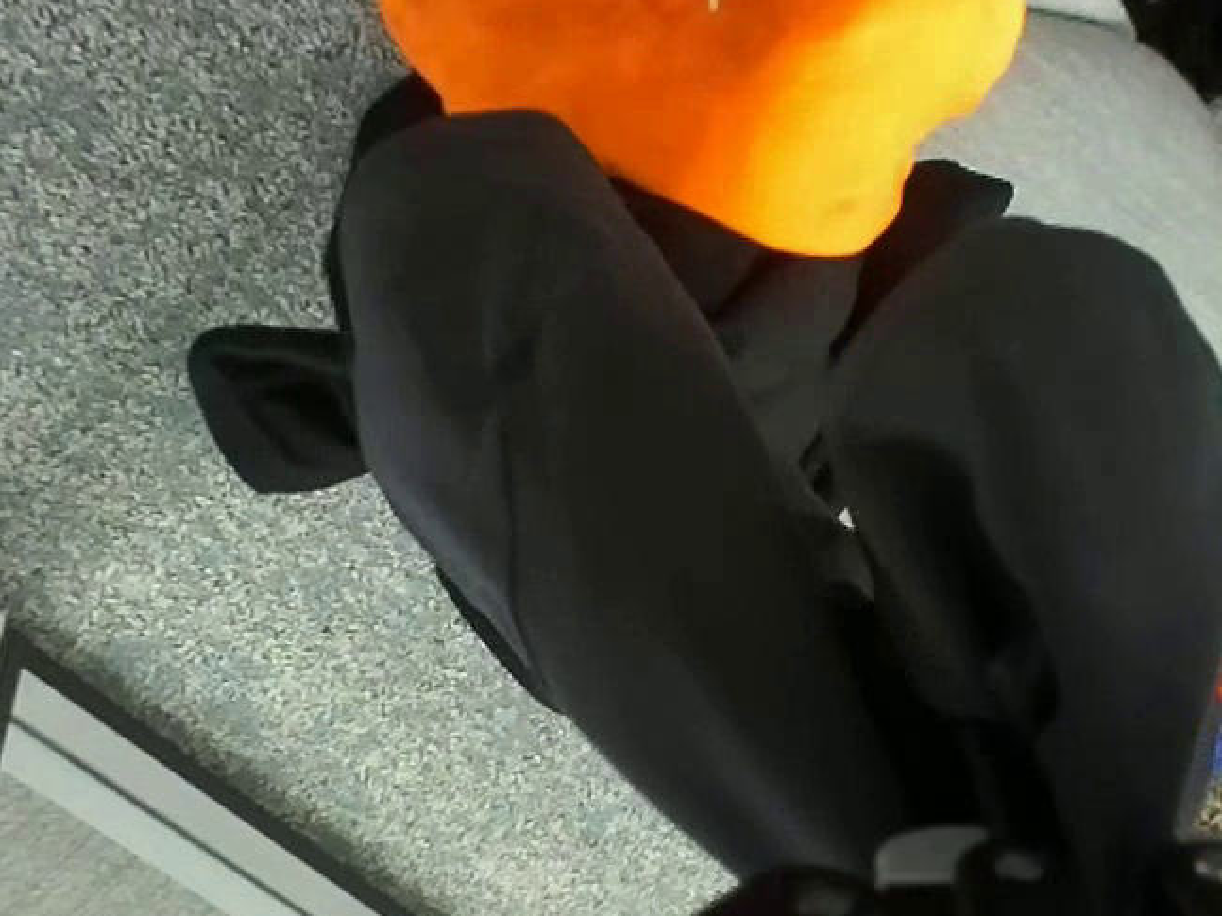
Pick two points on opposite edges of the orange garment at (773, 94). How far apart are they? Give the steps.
Real span: about 20.6 cm
Edges: (441, 94), (983, 94)
Apparent span = 983 - 441 = 542 px
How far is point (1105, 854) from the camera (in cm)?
14.1
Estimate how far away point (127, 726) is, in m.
1.283
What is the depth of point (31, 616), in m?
1.220
